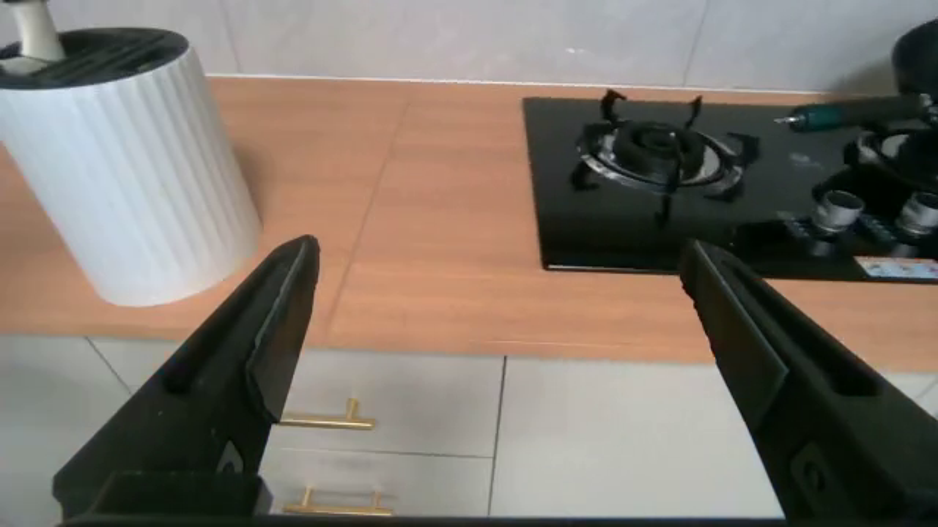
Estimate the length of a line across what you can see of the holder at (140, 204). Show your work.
Real size ≈ 23.3 cm
Edges: (74, 32), (176, 298)
Apparent size = √((176 − 74)² + (298 − 32)²) = 285 px
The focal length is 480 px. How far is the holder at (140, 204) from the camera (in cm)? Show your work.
Depth = focal length × real size / apparent size = 480 × 23.3 / 285 = 39.2 cm
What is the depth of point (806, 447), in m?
0.08
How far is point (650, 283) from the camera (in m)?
0.46
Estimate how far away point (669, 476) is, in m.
0.61
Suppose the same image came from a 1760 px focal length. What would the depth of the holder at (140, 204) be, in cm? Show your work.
Depth = focal length × real size / apparent size = 1760 × 23.3 / 285 = 143.9 cm
